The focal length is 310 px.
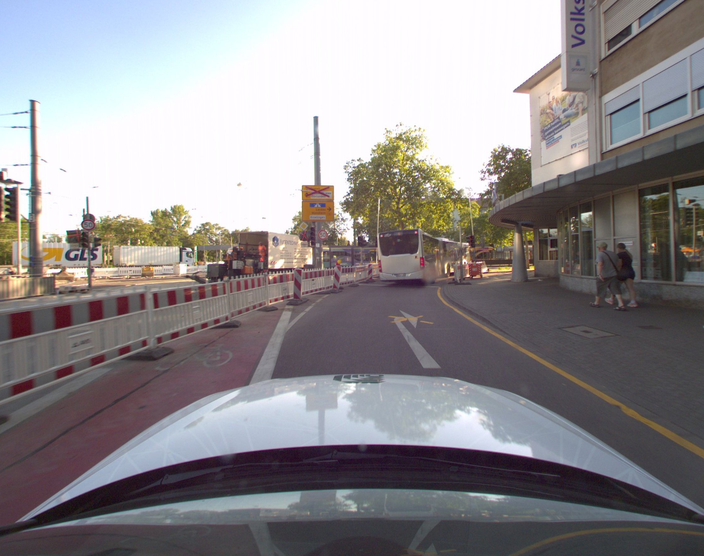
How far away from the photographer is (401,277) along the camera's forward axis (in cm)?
1614

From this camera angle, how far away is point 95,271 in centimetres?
3359

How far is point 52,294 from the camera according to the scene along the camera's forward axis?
13401mm

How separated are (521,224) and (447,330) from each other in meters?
12.6

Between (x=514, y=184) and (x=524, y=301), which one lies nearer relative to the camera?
(x=524, y=301)

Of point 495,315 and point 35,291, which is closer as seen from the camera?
point 495,315

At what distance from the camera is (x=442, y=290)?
49.1 ft

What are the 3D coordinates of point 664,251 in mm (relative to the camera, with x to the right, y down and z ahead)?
(7965, -664, 7787)

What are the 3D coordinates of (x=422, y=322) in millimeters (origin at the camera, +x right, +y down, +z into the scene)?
(1703, 1048, 7517)

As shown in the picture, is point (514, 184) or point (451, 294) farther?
point (514, 184)

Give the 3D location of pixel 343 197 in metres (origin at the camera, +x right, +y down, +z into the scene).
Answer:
(-0.94, -8.45, 32.38)

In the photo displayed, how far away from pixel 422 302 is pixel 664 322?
237 inches

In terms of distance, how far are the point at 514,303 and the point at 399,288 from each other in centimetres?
697

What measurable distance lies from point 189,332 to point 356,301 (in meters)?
6.05

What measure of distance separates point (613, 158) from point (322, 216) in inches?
544

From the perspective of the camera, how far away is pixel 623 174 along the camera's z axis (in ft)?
22.8

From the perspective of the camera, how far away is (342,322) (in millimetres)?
7474

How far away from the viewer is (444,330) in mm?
6689

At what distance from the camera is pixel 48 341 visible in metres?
5.91

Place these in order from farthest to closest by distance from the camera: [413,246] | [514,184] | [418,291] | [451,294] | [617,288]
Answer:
[514,184]
[413,246]
[418,291]
[451,294]
[617,288]

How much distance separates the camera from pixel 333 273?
14573mm

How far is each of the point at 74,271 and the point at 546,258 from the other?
4261cm

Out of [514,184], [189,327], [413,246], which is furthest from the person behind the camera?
[514,184]
